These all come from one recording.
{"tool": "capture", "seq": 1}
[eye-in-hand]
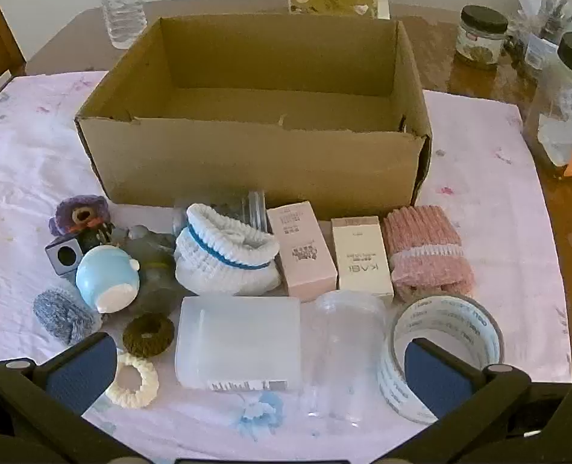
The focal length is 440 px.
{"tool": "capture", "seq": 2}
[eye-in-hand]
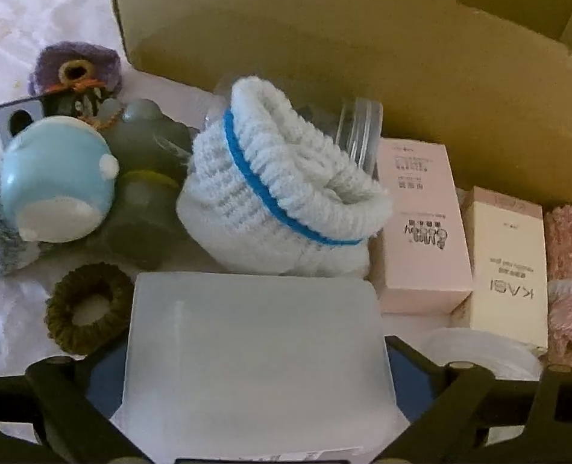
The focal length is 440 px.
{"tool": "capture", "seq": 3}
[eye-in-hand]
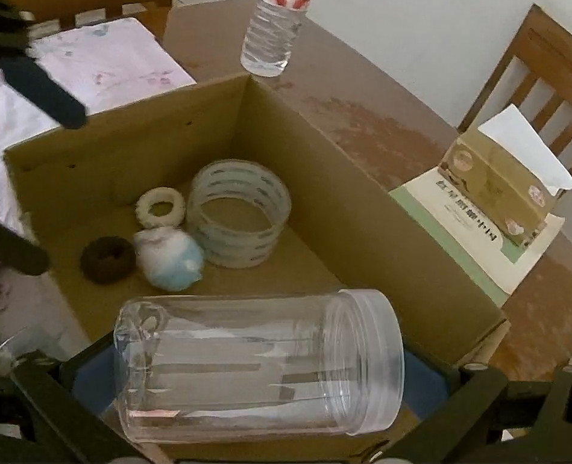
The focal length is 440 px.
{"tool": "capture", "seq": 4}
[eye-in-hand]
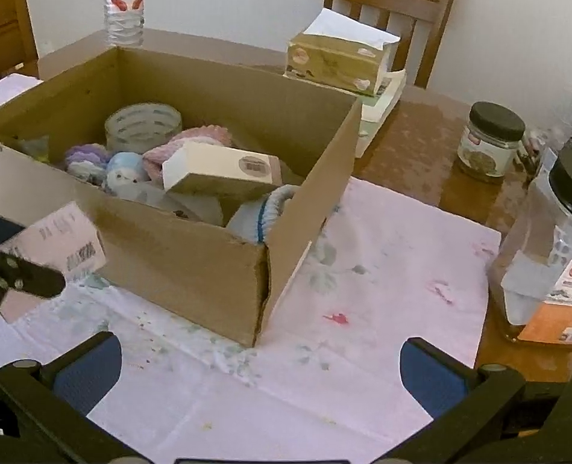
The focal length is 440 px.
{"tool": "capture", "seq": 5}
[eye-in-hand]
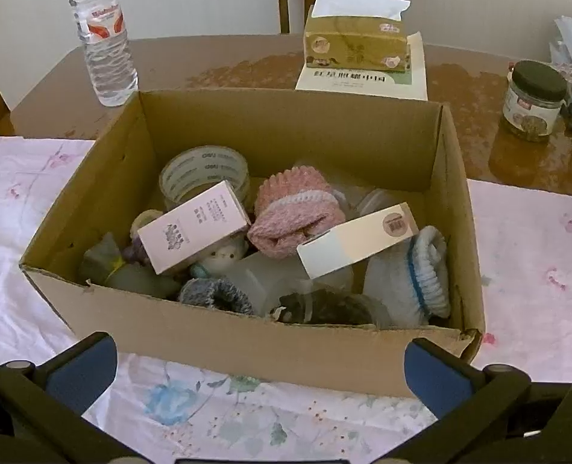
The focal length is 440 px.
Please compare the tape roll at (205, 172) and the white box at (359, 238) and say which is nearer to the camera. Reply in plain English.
It's the white box.

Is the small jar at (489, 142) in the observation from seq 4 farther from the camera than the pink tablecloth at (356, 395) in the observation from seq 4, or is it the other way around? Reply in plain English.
The small jar, it's more distant.

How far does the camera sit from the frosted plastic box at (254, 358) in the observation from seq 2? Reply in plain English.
Roughly 12.1 centimeters from the viewpoint.

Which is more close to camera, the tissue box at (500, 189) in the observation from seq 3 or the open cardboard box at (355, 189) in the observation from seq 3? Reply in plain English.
The open cardboard box is the nearer one.

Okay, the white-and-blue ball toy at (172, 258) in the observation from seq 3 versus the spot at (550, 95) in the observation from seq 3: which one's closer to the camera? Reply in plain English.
The white-and-blue ball toy at (172, 258) in the observation from seq 3, it seems.

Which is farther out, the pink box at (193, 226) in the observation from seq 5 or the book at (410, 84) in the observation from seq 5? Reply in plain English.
The book is farther.

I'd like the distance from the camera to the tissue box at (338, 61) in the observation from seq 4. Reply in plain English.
Approximately 57.5 centimeters.

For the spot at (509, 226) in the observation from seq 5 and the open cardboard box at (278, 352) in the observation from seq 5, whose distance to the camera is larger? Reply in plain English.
The more distant is the spot at (509, 226) in the observation from seq 5.

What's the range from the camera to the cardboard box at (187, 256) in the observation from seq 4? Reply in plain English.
About 26.8 centimeters.

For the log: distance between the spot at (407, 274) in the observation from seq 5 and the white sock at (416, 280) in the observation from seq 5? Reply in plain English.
I'd say 0.9 centimeters.

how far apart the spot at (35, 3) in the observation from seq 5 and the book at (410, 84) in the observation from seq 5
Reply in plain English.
~151.5 centimeters

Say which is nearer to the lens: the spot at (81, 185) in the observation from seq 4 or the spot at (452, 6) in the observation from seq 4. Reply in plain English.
Going with the spot at (81, 185) in the observation from seq 4.

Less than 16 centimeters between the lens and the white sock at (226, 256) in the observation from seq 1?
No

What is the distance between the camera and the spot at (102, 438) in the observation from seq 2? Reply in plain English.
6.1 centimeters from the camera.

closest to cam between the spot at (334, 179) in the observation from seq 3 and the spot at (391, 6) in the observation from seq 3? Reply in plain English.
The spot at (334, 179) in the observation from seq 3 is closer.

